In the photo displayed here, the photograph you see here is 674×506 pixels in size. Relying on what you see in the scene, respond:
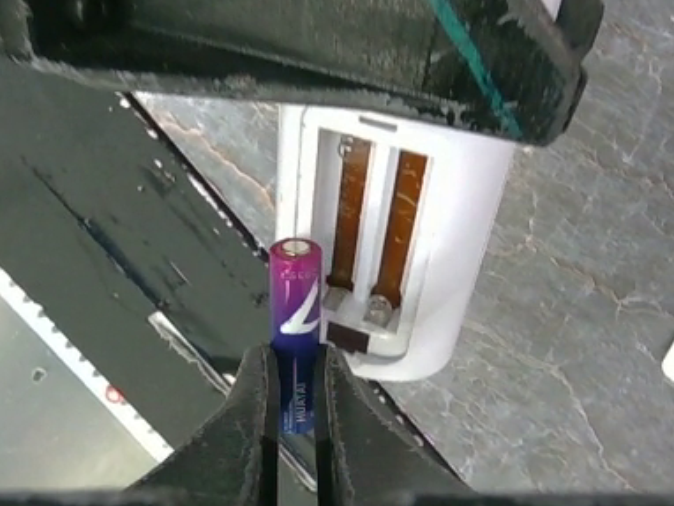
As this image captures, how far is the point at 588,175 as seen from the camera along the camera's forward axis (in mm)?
304

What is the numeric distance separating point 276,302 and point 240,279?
0.21 metres

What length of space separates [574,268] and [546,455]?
0.328 ft

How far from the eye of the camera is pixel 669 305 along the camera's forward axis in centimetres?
31.7

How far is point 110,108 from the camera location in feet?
1.05

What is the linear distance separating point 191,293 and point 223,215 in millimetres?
44

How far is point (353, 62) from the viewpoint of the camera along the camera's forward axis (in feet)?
0.34

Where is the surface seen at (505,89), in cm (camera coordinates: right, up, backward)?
(2.3, 2.3, -9.8)

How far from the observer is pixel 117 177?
331mm

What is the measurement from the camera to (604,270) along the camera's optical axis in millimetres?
316

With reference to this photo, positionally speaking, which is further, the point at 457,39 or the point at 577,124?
the point at 577,124

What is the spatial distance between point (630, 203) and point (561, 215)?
0.03 m

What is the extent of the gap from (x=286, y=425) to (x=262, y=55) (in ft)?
0.26

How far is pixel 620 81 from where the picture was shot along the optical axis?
11.47 inches

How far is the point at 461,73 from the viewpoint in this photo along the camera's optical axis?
9.9 cm

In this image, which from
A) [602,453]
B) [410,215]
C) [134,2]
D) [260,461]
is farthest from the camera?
[602,453]

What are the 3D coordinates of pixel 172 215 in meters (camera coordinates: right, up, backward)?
(-0.080, 0.018, -0.334)

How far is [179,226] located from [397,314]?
21.0 cm

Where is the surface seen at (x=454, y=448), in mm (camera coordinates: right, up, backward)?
(60, -101, -354)

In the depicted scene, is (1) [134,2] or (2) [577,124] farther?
(2) [577,124]

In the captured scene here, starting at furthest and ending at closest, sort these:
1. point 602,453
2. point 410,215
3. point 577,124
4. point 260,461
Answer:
point 602,453
point 577,124
point 410,215
point 260,461

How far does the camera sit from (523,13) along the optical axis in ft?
0.30

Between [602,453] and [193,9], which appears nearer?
[193,9]
